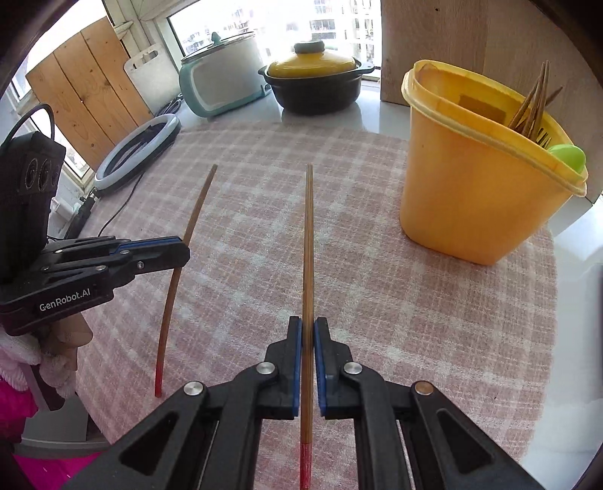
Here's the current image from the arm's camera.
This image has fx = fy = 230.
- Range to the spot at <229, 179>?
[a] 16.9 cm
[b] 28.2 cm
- [b] 28.2 cm
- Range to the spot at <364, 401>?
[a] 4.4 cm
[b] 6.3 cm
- [b] 6.3 cm
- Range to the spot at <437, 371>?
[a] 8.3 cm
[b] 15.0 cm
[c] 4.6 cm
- [b] 15.0 cm
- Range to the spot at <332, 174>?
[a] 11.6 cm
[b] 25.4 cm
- [b] 25.4 cm
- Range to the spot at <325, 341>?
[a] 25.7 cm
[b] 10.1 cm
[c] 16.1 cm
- [b] 10.1 cm
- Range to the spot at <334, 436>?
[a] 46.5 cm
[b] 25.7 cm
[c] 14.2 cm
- [c] 14.2 cm
